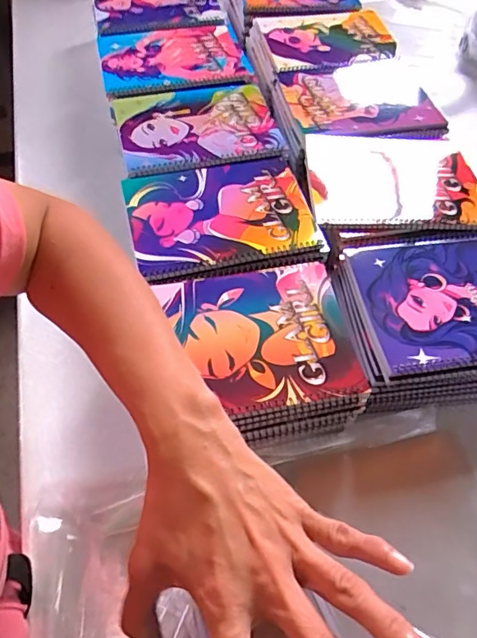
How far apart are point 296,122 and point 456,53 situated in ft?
1.393

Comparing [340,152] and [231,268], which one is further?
[340,152]

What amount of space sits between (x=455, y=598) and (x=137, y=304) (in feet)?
1.204

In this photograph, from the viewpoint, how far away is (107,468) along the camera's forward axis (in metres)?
0.470

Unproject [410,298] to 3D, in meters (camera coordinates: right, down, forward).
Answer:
(0.171, -0.021, 0.486)

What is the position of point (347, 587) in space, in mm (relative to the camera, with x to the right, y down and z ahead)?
(49, 120, 222)

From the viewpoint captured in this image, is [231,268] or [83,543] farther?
[231,268]

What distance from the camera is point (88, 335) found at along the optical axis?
30.6 centimetres

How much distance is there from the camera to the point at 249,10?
2.568 ft

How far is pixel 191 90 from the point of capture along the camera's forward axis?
0.649 metres

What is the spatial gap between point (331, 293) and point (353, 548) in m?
0.278

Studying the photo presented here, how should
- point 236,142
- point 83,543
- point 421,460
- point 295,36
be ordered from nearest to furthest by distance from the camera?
point 83,543 < point 421,460 < point 236,142 < point 295,36

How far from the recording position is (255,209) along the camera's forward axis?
0.548 metres

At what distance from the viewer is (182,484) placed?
0.813ft

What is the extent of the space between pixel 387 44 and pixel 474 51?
0.671 feet

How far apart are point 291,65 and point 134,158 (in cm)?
28.5

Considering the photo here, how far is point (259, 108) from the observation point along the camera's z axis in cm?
64.4

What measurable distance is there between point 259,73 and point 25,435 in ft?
1.904

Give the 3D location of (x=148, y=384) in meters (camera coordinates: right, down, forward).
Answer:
(-0.050, 0.036, 0.272)

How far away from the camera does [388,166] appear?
60.7cm

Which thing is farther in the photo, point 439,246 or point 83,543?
point 439,246

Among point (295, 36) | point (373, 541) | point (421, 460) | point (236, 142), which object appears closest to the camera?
point (373, 541)

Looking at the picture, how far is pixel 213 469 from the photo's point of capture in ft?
0.826
